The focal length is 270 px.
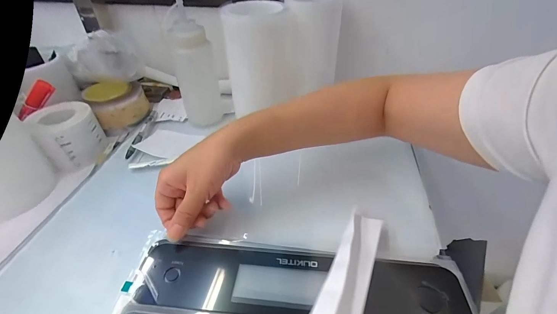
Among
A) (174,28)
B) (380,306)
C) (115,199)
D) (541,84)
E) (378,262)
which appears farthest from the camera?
(174,28)

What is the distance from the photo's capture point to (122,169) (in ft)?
1.38

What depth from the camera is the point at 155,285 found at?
0.27 m

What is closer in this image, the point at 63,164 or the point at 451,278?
the point at 451,278

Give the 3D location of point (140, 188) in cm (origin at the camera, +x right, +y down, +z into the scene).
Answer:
(-20.3, 4.6, 40.2)

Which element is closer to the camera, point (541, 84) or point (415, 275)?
point (541, 84)

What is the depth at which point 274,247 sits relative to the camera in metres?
0.30

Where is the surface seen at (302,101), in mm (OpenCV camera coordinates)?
(29, -65, 322)

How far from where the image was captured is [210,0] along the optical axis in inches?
19.88

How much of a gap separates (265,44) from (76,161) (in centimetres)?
35.5

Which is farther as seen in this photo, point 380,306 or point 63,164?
point 63,164

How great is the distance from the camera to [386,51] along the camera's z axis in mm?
486

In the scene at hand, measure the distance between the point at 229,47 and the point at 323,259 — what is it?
336 millimetres

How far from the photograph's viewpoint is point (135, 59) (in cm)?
48.6

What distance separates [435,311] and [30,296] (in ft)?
1.37

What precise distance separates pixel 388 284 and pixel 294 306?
3.69 inches

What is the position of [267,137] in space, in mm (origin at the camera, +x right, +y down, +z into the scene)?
(-13, -23, 326)

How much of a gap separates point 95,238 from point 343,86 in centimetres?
36.9

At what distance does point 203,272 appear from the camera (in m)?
0.28

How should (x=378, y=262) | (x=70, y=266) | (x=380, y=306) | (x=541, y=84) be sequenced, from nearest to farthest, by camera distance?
(x=541, y=84), (x=380, y=306), (x=378, y=262), (x=70, y=266)

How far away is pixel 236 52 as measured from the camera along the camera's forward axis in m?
0.43

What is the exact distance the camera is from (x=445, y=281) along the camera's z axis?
26.4cm
